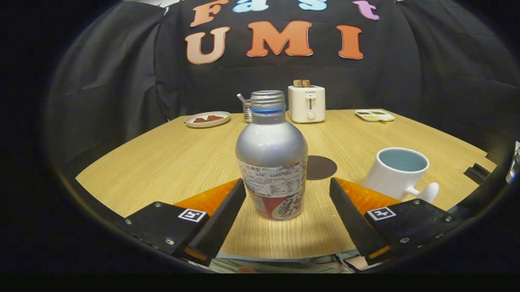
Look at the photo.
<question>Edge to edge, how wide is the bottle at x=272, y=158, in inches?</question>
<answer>2.4 inches</answer>
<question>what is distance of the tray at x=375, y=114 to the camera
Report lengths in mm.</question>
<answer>639 millimeters</answer>
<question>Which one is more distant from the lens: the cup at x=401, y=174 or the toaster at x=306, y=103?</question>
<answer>the toaster</answer>
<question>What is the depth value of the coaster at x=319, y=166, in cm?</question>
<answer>29.9 centimeters</answer>
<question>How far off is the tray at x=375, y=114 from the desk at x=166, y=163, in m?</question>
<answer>0.758 meters</answer>
